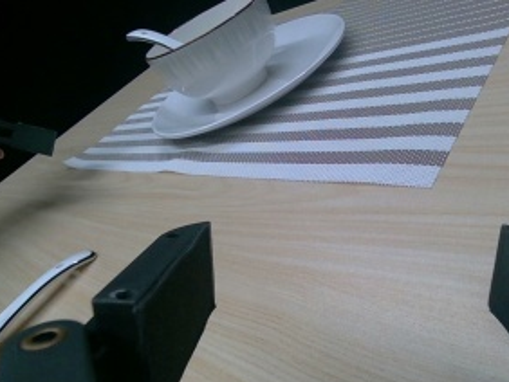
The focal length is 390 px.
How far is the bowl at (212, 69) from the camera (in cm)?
32.4
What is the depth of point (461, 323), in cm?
12.7
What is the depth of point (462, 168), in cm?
17.6
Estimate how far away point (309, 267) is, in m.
0.174
